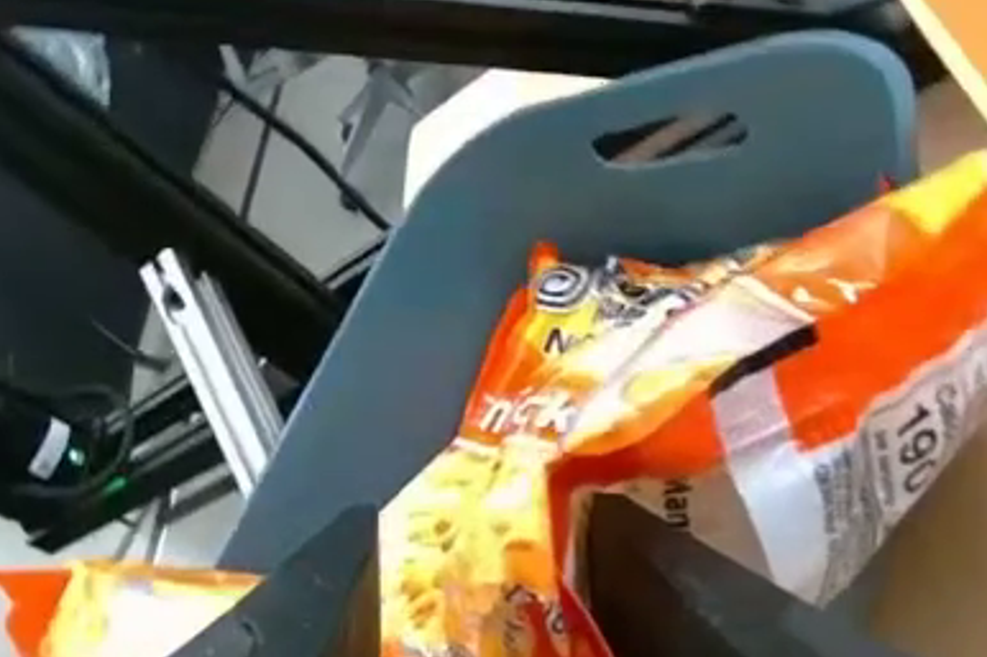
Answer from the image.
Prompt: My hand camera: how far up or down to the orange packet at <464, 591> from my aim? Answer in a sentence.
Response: Nudge it 0.3 cm down.

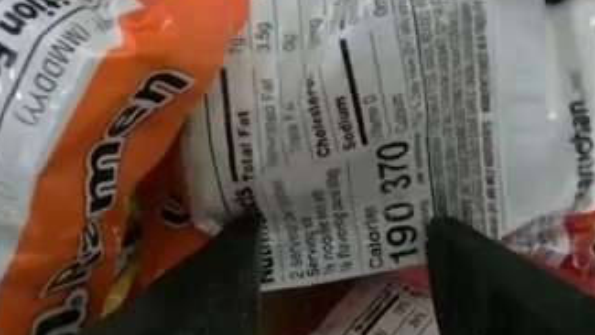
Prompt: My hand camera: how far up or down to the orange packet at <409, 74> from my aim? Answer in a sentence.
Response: Nudge it 2.9 cm up.

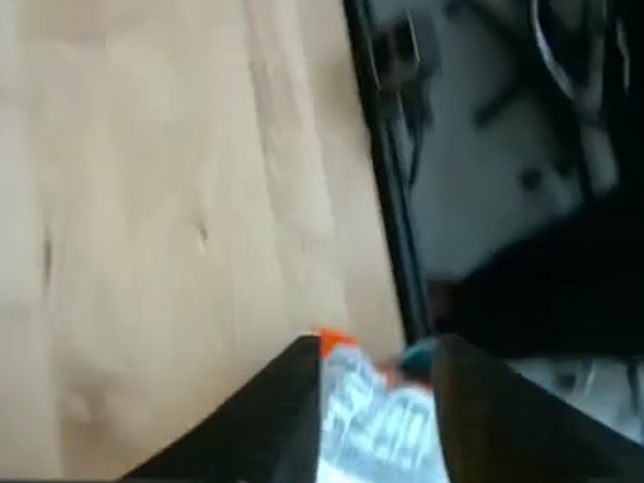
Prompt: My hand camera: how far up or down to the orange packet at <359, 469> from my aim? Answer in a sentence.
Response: Nudge it 13.9 cm down.

